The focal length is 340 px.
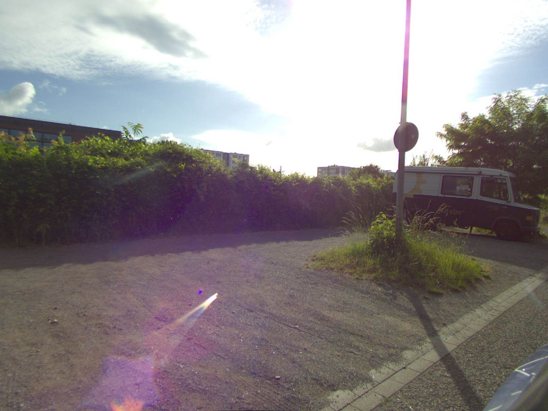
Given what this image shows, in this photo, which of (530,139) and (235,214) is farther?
(530,139)

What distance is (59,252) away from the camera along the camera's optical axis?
6.30 m

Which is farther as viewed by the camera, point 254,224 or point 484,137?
point 484,137

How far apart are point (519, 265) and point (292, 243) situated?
5.26 metres

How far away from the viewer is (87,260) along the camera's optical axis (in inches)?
228

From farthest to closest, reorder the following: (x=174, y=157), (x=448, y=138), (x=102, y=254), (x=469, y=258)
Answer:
1. (x=448, y=138)
2. (x=174, y=157)
3. (x=469, y=258)
4. (x=102, y=254)

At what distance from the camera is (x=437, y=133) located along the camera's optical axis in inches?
677

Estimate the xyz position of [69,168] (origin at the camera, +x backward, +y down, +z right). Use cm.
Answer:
(-753, -82, -472)

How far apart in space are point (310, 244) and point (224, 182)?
3.42 metres

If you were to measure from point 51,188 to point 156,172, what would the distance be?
2594 mm

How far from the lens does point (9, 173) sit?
22.1ft

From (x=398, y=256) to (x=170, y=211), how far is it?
5.91 meters

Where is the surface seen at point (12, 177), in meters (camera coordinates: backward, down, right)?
(-6.73, -0.55, -5.43)

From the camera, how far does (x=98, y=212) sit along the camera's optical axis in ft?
26.3

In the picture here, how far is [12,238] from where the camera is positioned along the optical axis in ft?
22.0

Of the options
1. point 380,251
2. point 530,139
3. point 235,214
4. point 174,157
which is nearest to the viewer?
point 380,251

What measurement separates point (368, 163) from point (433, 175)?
21.1m

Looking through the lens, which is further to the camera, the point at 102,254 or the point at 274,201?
the point at 274,201

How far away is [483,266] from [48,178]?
31.8 ft

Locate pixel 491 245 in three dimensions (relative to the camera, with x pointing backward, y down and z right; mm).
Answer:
(-11124, 1191, 6780)

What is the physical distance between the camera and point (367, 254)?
682 centimetres

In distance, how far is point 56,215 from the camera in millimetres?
7258

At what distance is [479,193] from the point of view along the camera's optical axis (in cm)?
1364
